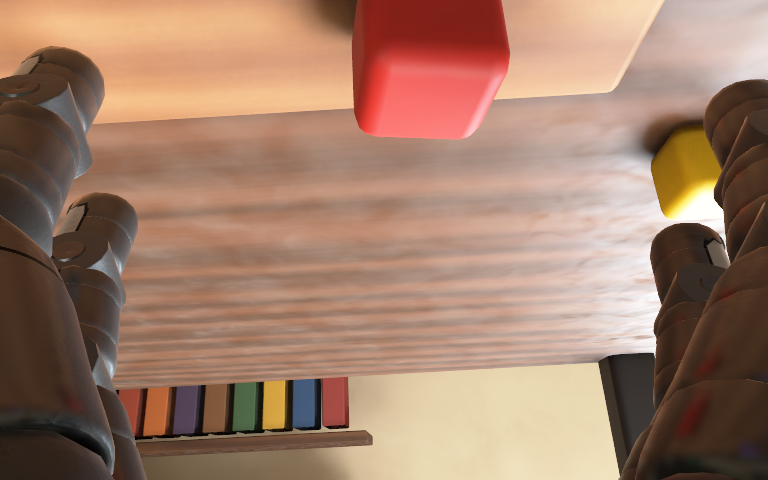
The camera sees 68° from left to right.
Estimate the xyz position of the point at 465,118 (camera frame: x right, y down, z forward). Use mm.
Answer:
(20, -30, 140)

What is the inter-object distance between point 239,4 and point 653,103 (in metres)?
0.155

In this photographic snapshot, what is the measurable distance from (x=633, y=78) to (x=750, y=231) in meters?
0.138

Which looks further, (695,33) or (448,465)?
(448,465)

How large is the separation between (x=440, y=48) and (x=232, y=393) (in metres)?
2.018

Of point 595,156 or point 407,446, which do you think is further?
point 407,446

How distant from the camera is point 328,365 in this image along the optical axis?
2.269 feet

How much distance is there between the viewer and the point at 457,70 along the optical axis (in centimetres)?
12.4

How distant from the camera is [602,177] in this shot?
26.8 centimetres

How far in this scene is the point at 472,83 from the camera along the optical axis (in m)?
0.128

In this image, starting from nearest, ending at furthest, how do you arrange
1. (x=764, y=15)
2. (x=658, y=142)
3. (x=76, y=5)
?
(x=76, y=5)
(x=764, y=15)
(x=658, y=142)

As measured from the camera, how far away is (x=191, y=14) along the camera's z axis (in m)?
0.149

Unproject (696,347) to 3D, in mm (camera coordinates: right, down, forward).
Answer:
(35, 12, 63)

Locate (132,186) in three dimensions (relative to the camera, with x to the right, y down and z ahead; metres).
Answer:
(-0.113, -0.024, 0.254)

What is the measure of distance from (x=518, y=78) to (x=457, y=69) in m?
0.064

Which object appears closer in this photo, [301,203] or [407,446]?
[301,203]

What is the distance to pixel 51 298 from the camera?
0.064m

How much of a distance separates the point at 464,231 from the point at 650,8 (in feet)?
0.584

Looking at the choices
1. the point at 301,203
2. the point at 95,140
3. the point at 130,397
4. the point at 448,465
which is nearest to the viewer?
the point at 95,140

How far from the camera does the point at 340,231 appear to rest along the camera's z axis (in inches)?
12.30

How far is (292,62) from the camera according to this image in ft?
0.553

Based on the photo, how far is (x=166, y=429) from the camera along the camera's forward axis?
188.8 centimetres
